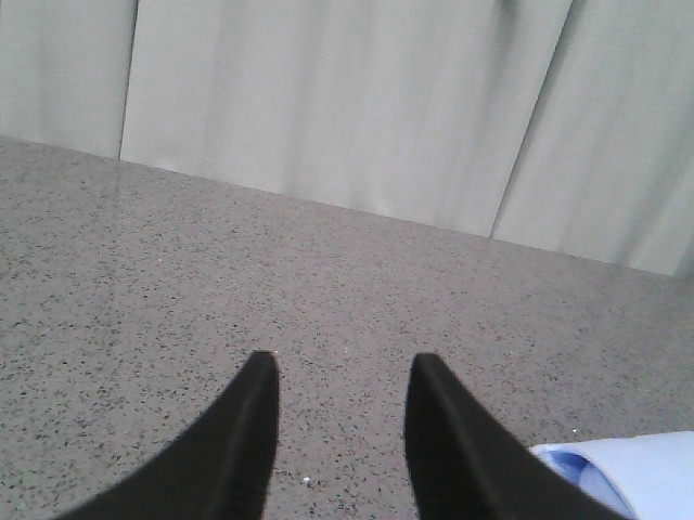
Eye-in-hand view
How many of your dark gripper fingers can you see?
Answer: Two
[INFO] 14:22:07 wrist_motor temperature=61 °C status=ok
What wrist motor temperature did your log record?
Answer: The log recorded a wrist motor temperature of 61 °C.
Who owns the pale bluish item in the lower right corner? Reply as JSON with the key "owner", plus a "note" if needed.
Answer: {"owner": null, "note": "can't tell from the photo"}
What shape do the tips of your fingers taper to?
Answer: Blunt, narrowed ends
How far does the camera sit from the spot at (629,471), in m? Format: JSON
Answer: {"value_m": 0.272}
